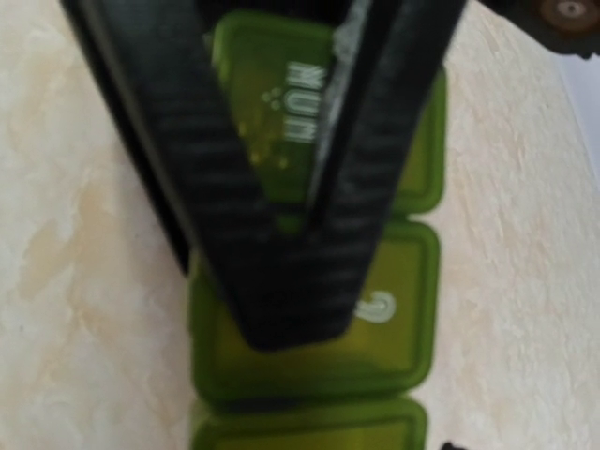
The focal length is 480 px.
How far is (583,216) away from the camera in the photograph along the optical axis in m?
0.468

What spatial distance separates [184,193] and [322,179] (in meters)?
0.020

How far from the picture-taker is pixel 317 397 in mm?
73

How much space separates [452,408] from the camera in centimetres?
26.2

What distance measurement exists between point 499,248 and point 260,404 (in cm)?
30.9

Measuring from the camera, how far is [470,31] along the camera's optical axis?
411 millimetres

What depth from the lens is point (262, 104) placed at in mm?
66

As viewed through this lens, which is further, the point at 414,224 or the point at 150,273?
the point at 150,273

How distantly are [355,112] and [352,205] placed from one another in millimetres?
12

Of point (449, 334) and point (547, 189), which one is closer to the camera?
point (449, 334)

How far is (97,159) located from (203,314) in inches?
5.27

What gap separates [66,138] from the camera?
0.170 metres

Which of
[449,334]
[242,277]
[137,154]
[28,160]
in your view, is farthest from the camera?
[449,334]

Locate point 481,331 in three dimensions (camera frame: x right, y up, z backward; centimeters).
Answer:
(12.2, -6.9, -29.7)

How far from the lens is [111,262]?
170mm

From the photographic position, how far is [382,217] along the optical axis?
0.064 m

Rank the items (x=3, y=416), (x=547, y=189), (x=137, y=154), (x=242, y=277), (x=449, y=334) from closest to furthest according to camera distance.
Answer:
(x=242, y=277) < (x=137, y=154) < (x=3, y=416) < (x=449, y=334) < (x=547, y=189)

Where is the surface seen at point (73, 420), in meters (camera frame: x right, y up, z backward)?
(-0.075, -0.066, -0.147)

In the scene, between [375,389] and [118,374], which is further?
[118,374]

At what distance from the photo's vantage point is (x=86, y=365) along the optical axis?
0.509 feet

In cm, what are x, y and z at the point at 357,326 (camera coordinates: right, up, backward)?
(1.0, -1.6, -7.3)

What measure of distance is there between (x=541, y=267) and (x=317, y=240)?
0.373 metres

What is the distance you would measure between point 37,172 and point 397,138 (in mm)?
146
